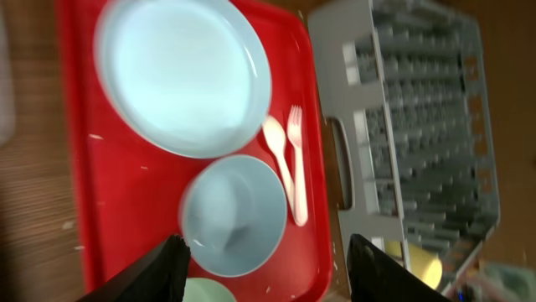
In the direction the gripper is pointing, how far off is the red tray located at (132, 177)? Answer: About 0.148 m.
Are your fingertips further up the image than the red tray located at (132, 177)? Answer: No.
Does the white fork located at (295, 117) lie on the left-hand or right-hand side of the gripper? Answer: Right, no doubt.
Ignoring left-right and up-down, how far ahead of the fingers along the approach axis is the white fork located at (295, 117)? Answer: Still 0.292 m.
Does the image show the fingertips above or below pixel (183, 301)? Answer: The fingertips appear above pixel (183, 301) in the image.
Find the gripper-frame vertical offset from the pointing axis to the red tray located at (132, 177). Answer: For the arm to point straight at the red tray located at (132, 177), its up/down shift in the gripper frame is 0.062 m down.
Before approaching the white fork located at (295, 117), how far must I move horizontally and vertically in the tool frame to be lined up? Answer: You'd move 0.037 m to the right and 0.052 m down.
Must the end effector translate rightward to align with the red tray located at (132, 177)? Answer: no
